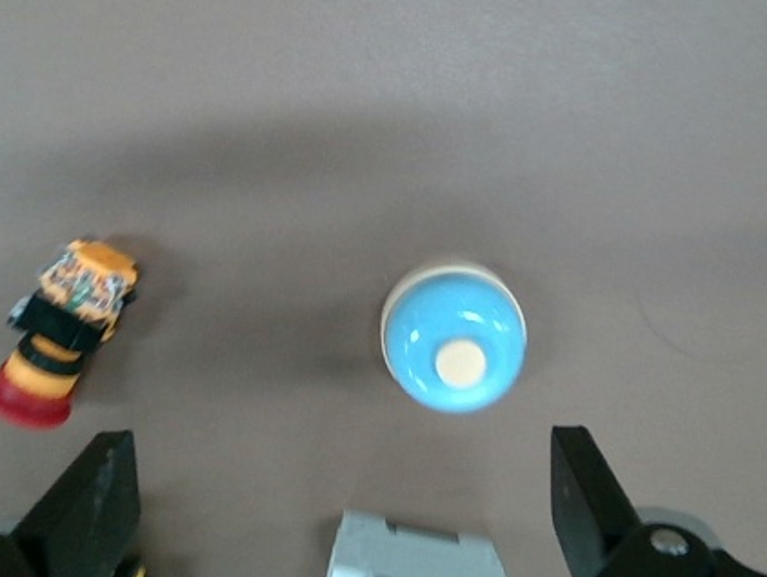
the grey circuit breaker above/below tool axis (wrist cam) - Down: 0.121 m.
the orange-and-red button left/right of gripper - Left.
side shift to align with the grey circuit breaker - Right: 0.021 m.
